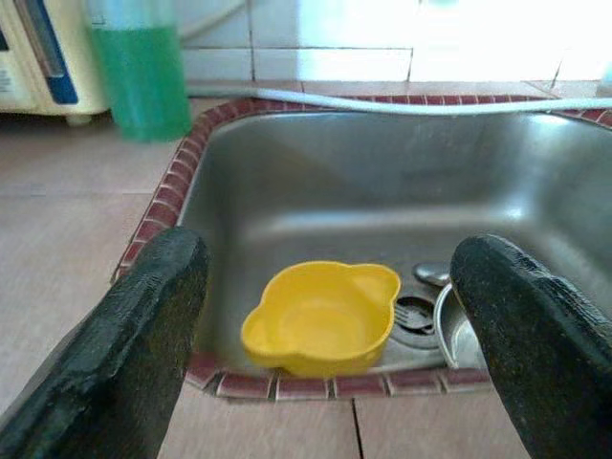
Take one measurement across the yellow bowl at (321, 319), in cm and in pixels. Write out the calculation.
True size ~ 11.0 cm
Endpoints: (249, 314), (393, 324)
Apparent size = sqrt((393 - 249)**2 + (324 - 314)**2) = 144 px
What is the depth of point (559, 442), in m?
0.065
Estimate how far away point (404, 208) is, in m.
0.475
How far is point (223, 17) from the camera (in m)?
0.418
